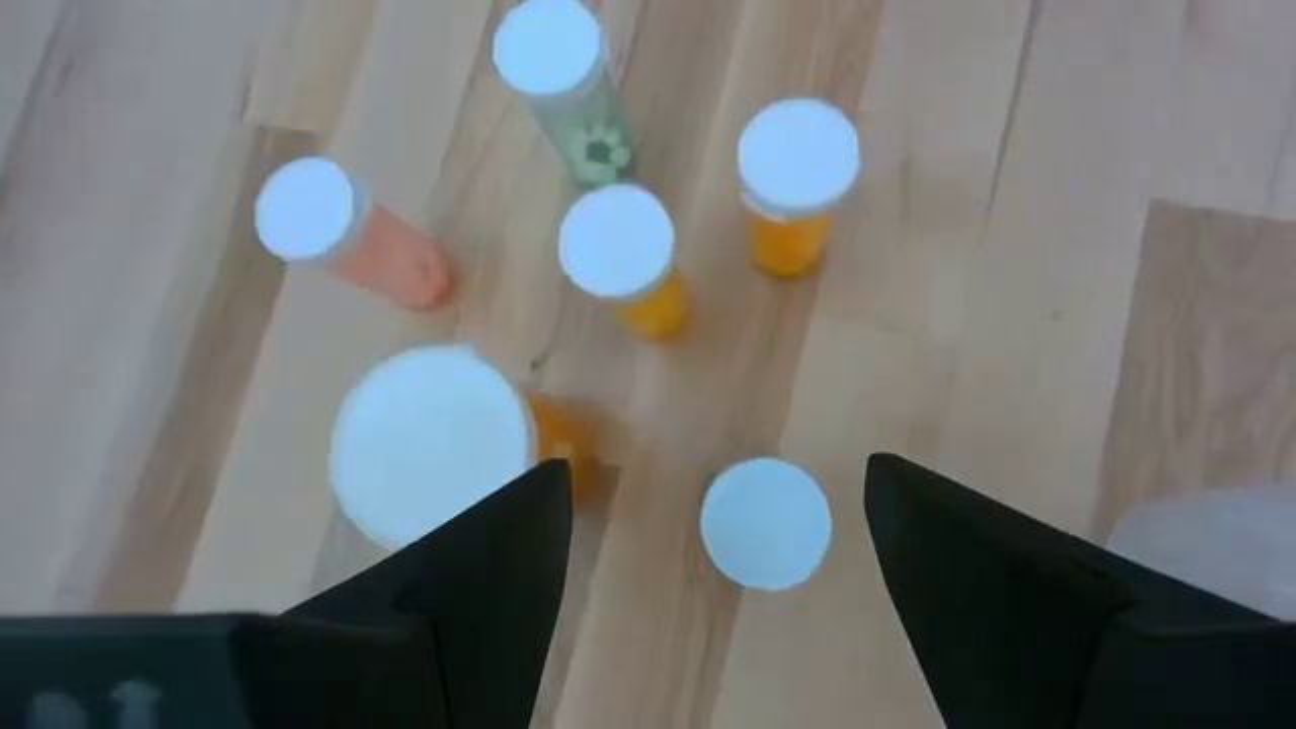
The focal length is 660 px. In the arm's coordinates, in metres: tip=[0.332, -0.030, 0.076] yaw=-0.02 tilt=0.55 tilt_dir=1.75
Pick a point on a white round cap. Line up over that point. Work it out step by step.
White round cap: pixel (766, 517)
Going straight down, the gripper lands at: (718, 488)
Offset right in the picture: about 0.010 m
Offset up in the picture: about -0.006 m
Picture right, in the arm's axes = (cos(yaw), sin(yaw)) = (cos(-0.02), sin(-0.02)) = (1.000, -0.020)
Picture up, in the arm's axes = (-sin(yaw), cos(yaw)) = (0.020, 1.000)
Move = offset right * picture right + offset up * picture up = 0.010 * (1.000, -0.020) + (-0.006) * (0.020, 1.000) = (0.010, -0.006) m
Target = tip + move = (0.332, -0.030) + (0.010, -0.006) = (0.342, -0.036) m
Distance to move = sqrt(0.010^2 + (-0.006)^2) = 0.012 m
Already lined up (within 0.02 m)? 0.012 < 0.02, so yes
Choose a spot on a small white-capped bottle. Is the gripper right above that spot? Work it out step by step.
Small white-capped bottle: pixel (551, 47)
Going straight down, the gripper lands at: (718, 488)
Offset right in the picture: about -0.037 m
Offset up in the picture: about 0.102 m
Picture right, in the arm's axes = (cos(yaw), sin(yaw)) = (cos(-0.02), sin(-0.02)) = (1.000, -0.020)
Picture up, in the arm's axes = (-sin(yaw), cos(yaw)) = (0.020, 1.000)
Move = offset right * picture right + offset up * picture up = -0.037 * (1.000, -0.020) + 0.102 * (0.020, 1.000) = (-0.035, 0.103) m
Target = tip + move = (0.332, -0.030) + (-0.035, 0.103) = (0.297, 0.073) m
Distance to move = sqrt((-0.035)^2 + 0.103^2) = 0.109 m
Lined up (within 0.02 m)? 0.109 >= 0.02, so no
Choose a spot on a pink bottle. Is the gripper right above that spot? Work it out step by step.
Pink bottle: pixel (327, 225)
Going straight down, the gripper lands at: (718, 488)
Offset right in the picture: about -0.092 m
Offset up in the picture: about 0.061 m
Picture right, in the arm's axes = (cos(yaw), sin(yaw)) = (cos(-0.02), sin(-0.02)) = (1.000, -0.020)
Picture up, in the arm's axes = (-sin(yaw), cos(yaw)) = (0.020, 1.000)
Move = offset right * picture right + offset up * picture up = -0.092 * (1.000, -0.020) + 0.061 * (0.020, 1.000) = (-0.091, 0.063) m
Target = tip + move = (0.332, -0.030) + (-0.091, 0.063) = (0.241, 0.033) m
Distance to move = sqrt((-0.091)^2 + 0.063^2) = 0.111 m
Lined up (within 0.02 m)? 0.111 >= 0.02, so no
